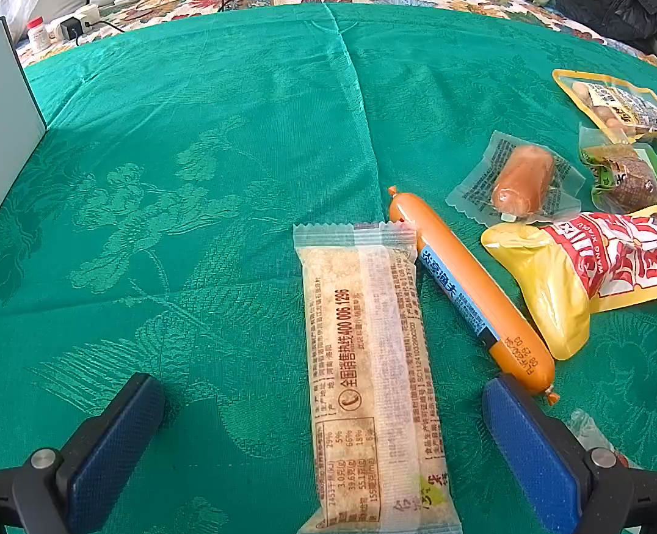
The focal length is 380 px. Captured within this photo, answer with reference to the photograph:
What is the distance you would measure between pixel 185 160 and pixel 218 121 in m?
0.038

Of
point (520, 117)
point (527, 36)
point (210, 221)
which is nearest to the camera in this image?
point (210, 221)

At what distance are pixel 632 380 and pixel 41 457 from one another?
0.197 meters

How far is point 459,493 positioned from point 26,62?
1.032 metres

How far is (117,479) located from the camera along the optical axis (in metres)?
0.073

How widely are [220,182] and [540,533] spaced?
0.636ft

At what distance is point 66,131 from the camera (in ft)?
0.687

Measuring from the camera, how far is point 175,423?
0.106 m

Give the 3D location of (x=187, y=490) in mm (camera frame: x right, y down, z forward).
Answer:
(-42, 68, 93)

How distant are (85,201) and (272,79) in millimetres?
147

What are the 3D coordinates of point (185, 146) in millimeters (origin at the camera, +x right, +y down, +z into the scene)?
(-78, -66, 189)

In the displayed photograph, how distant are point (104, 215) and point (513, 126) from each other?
0.243m

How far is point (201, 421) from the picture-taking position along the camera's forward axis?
0.351 ft

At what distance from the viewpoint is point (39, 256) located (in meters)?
0.144

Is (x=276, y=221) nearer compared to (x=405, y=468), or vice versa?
(x=405, y=468)

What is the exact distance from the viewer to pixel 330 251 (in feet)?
0.424

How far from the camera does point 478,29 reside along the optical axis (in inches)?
13.18

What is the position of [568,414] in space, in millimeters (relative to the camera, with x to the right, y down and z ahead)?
(85, 52, 106)

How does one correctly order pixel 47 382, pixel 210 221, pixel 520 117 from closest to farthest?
pixel 47 382
pixel 210 221
pixel 520 117

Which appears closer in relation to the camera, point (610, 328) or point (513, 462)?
point (513, 462)

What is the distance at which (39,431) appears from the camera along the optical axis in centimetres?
9.7

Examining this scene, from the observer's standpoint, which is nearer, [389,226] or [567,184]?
[389,226]

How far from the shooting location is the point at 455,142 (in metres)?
0.194
